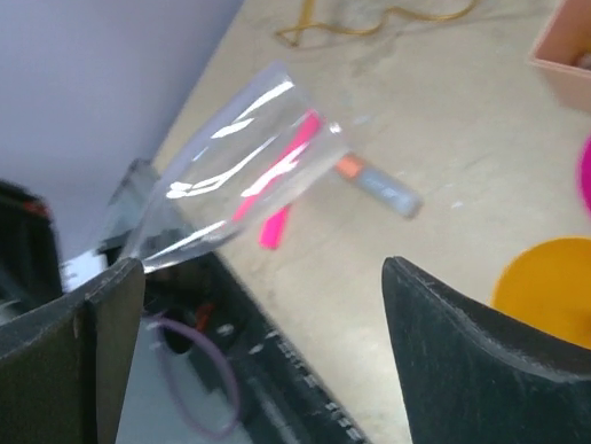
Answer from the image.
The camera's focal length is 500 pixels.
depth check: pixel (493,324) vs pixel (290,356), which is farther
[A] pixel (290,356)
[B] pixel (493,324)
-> [A]
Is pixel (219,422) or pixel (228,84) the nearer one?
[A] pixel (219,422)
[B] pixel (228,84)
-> [A]
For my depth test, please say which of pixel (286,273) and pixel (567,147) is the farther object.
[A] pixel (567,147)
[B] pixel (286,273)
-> [B]
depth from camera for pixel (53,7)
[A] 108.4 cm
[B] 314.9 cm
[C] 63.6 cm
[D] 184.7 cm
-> [C]
